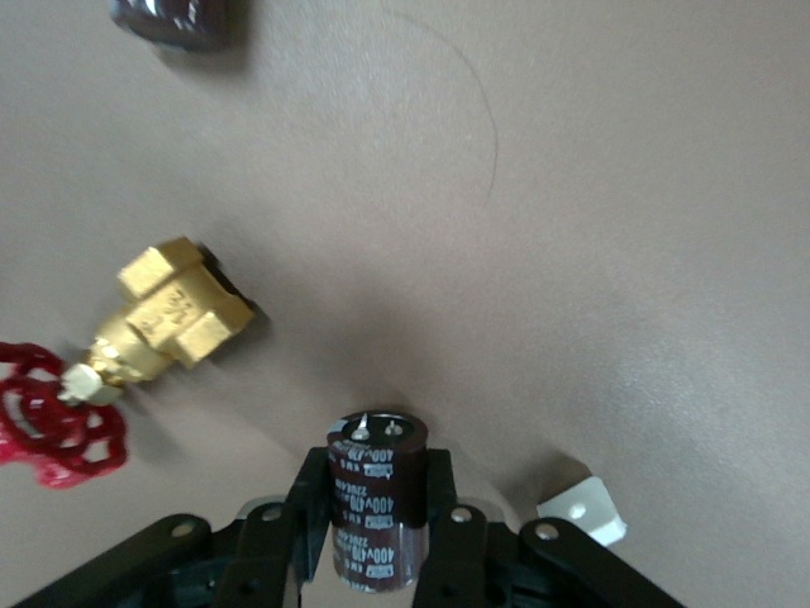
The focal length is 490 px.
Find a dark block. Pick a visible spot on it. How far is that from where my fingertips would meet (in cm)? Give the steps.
Where the fingertips would meet: pixel (378, 495), depth ≈ 16.4 cm
Dark block: pixel (179, 19), depth ≈ 12.7 cm
Ahead = object depth − fingertip depth = 12.7 − 16.4 = -3.7 cm
Right of the fingertips ≈ -5.0 cm
Down from the fingertips ≈ -13.8 cm
Total distance = √(ahead² + right² + down²) = √((-3.7)² + (-5.0)² + (-13.8)²) = 15.1 cm
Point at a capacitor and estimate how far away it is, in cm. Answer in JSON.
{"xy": [377, 500], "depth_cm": 13.4}
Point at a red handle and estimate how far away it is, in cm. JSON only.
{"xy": [51, 424], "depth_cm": 14.1}
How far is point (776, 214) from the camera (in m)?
0.154
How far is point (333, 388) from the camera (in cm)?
17.0
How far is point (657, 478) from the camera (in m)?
0.175
